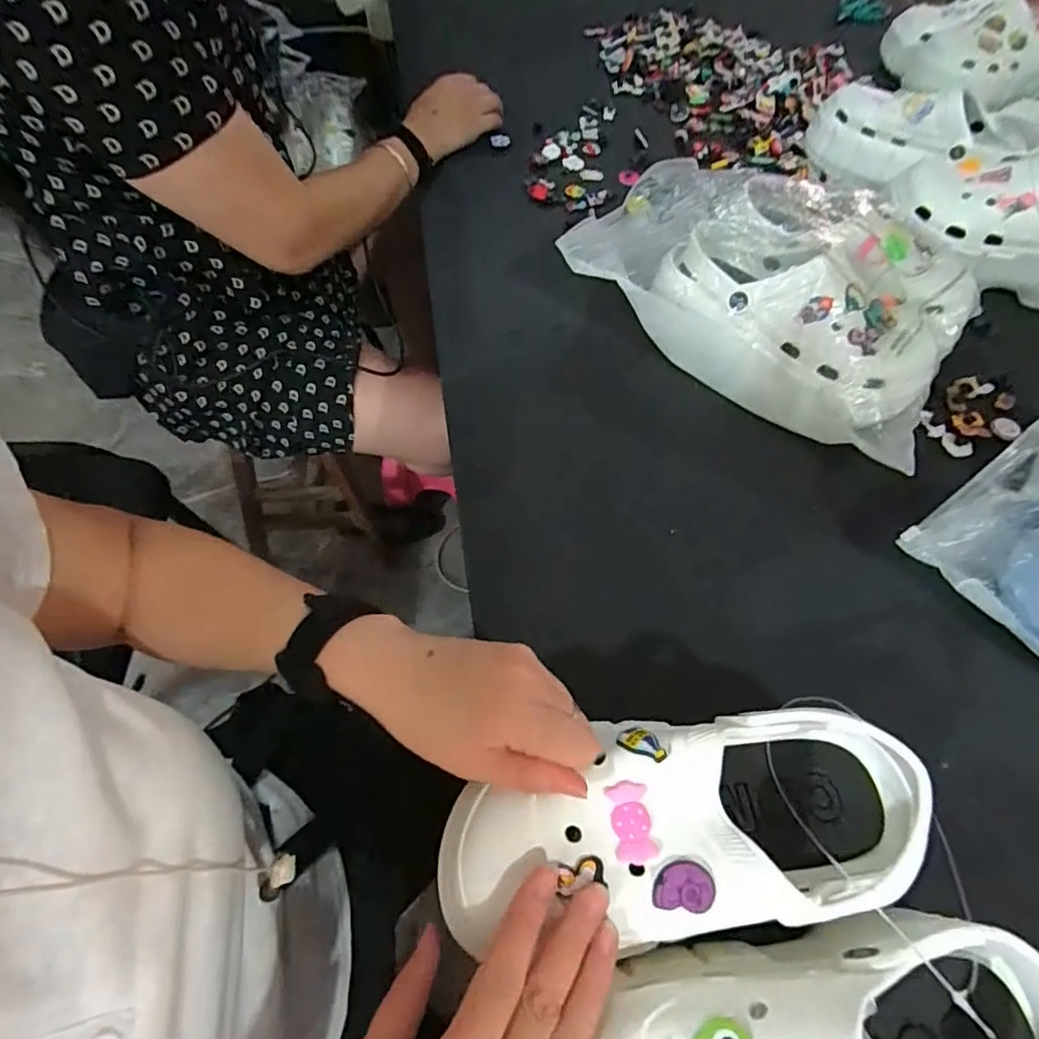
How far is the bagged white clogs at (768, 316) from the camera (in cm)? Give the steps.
Endpoints: (557, 239), (931, 387)
Physical size: about 37.2 cm
Apparent size = sqrt((931 - 557)^2 + (387 - 239)^2) = 402 px
Focal length: about 580 px
Depth = focal length * physical size / apparent size = 580 * 37.2 / 402 = 53.7 cm
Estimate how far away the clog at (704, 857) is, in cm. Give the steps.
Endpoints: (440, 852), (933, 815)
Physical size: about 23.9 cm
Apparent size = sqrt((933 - 440)^2 + (852 - 815)^2) = 494 px
Depth = focal length * physical size / apparent size = 580 * 23.9 / 494 = 28.1 cm
